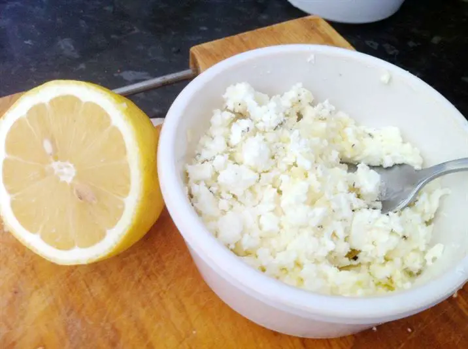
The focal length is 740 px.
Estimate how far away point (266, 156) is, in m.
0.281
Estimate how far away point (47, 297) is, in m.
0.297
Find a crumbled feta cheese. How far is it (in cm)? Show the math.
Location: (309, 195)
Opposite edges: (207, 132), (427, 265)
Size in the image = √((427 − 207)² + (265 − 132)²) = 257 px
Physical size ≈ 9.7 cm
Distance from the camera = focal length × physical size / size in the image = 740 × 9.7 / 257 = 27.9 cm
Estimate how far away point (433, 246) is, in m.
0.284
